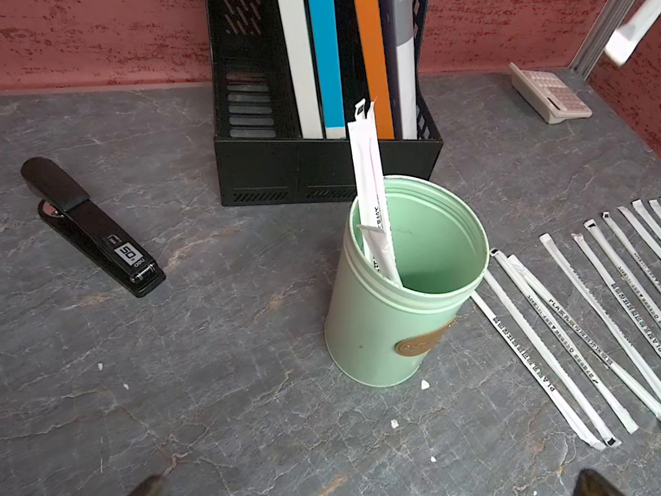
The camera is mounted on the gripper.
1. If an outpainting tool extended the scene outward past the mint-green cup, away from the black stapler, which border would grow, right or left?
right
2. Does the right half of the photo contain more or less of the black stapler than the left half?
less
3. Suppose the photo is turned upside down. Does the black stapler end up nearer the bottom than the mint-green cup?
yes
